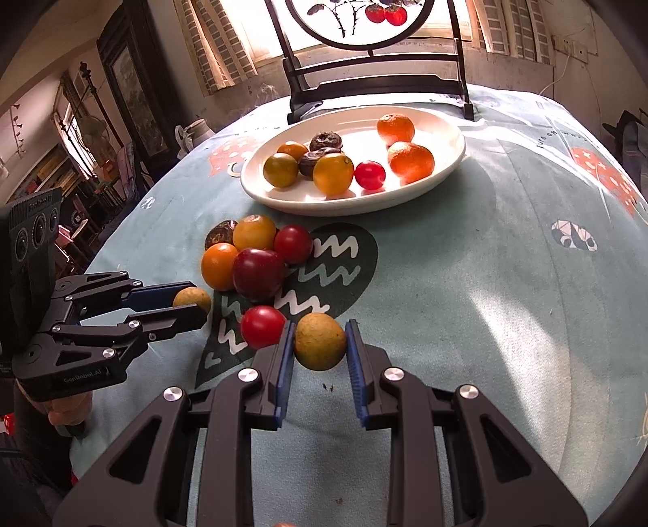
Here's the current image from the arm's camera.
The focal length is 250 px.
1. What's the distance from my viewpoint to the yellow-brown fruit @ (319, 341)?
10.5 cm from the camera.
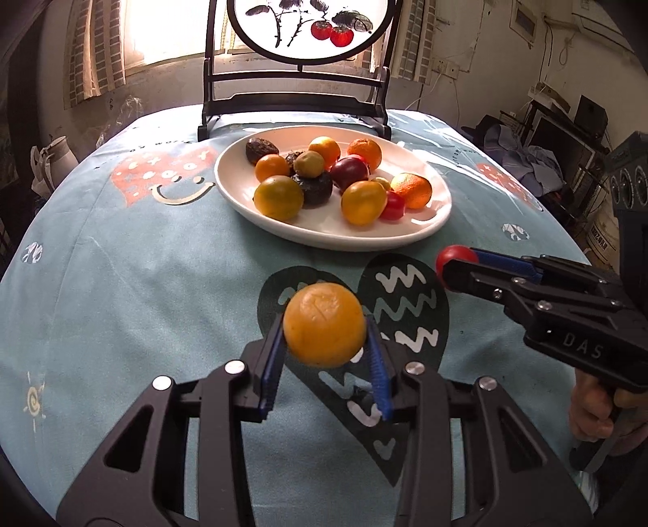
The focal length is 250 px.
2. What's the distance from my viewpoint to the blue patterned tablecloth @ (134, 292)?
14.7 cm from the camera.
